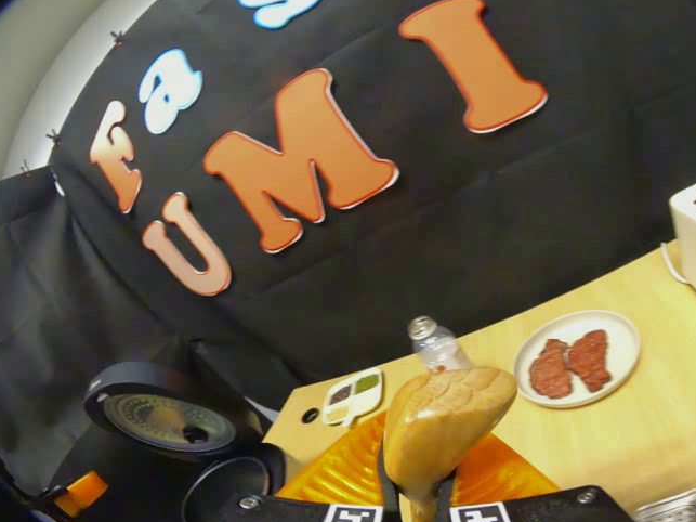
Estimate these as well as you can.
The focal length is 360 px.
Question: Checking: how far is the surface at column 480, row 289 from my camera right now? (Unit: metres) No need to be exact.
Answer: approximately 0.71 m

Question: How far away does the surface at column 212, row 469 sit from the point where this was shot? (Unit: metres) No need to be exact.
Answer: approximately 0.45 m

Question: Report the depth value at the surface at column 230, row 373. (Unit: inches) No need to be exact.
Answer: approximately 50 in

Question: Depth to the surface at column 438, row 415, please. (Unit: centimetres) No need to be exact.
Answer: approximately 8 cm

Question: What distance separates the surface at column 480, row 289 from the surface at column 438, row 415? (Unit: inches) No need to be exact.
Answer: approximately 27 in

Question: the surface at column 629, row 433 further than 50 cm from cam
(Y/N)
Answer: N

